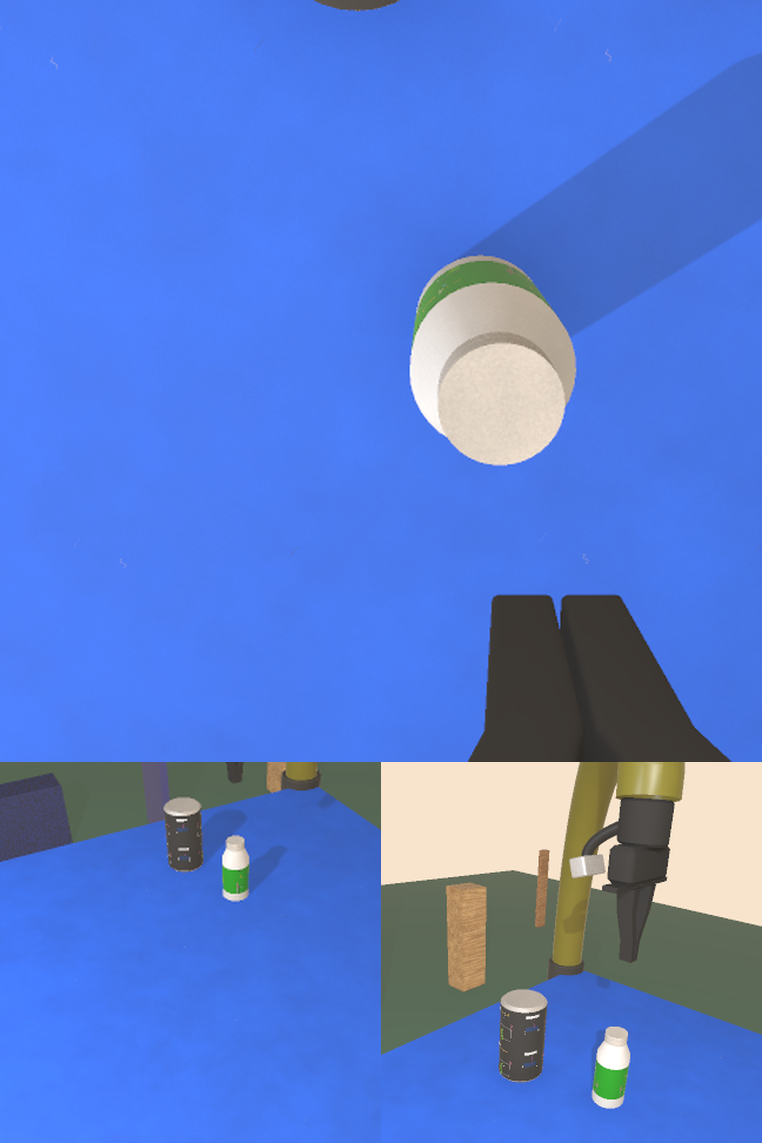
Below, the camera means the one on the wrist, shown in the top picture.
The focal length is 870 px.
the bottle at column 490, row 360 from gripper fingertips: 10.6 cm
